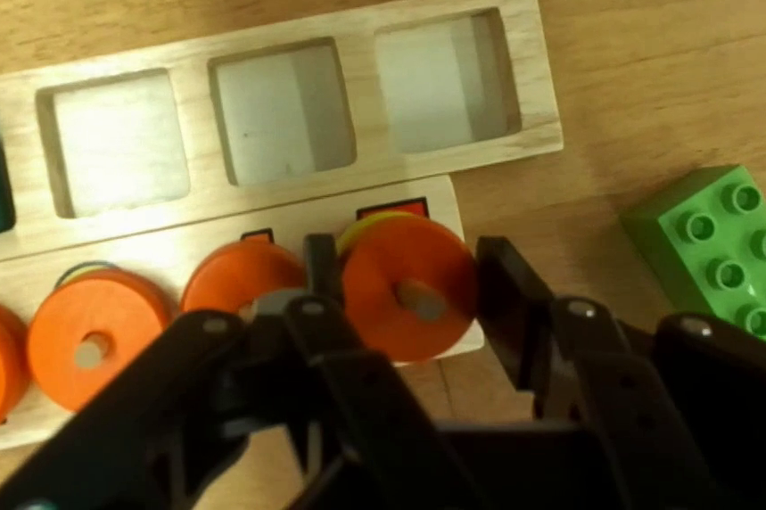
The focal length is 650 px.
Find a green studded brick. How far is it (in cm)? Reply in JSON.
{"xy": [743, 270], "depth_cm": 18.3}
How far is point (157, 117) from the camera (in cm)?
19.6
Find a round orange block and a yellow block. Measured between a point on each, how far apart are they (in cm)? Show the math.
Round orange block: pixel (386, 282), depth: about 16.6 cm
Yellow block: pixel (356, 229), depth: about 17.7 cm
Offset across the image: about 1.4 cm
Depth offset = 17.7 - 16.6 = 1.1 cm
Straight-line distance = sqrt(offset across the image^2 + depth offset^2) = sqrt(1.4^2 + 1.1^2) = 1.8 cm
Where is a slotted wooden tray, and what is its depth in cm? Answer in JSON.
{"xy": [194, 172], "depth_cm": 19.1}
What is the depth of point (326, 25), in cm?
19.1
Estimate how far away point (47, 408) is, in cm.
18.5
